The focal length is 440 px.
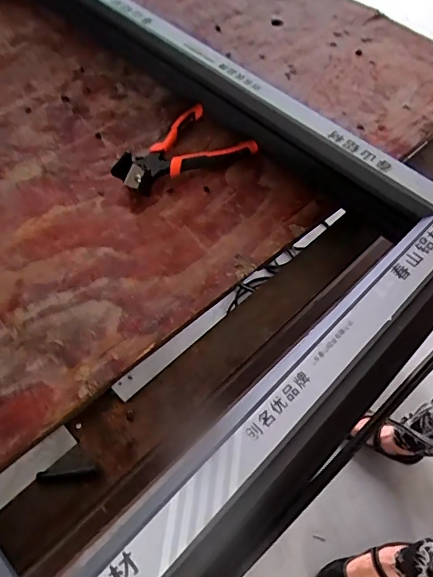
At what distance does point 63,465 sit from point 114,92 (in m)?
0.481

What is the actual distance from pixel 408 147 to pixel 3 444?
21.92 inches

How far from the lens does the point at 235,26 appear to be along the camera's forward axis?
706mm

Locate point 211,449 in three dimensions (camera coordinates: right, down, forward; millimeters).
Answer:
(-3, 104, 283)

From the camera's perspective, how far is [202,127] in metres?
0.565

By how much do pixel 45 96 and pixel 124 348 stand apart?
0.386 metres

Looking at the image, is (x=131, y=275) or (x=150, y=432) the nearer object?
(x=150, y=432)

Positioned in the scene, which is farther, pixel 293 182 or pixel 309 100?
pixel 309 100

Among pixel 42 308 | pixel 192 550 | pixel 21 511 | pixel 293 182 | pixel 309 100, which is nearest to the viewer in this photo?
pixel 192 550

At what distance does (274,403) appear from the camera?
11.75 inches

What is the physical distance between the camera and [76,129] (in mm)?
556

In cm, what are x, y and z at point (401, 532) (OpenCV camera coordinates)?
(43.8, 57.8, 103.3)

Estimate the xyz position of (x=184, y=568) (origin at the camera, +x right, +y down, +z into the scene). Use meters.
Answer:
(-0.019, 0.160, 0.250)

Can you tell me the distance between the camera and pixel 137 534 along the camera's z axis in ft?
0.838

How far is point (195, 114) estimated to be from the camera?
556 millimetres

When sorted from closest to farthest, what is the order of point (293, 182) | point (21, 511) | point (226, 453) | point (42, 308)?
point (226, 453)
point (21, 511)
point (42, 308)
point (293, 182)

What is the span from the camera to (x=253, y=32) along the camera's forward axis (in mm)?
696

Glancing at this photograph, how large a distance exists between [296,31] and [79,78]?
1.139ft

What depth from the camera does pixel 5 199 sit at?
0.482 m

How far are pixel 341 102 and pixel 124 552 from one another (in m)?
0.583

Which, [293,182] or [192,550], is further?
[293,182]

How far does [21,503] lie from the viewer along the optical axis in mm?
347

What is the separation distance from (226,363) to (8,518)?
215 millimetres
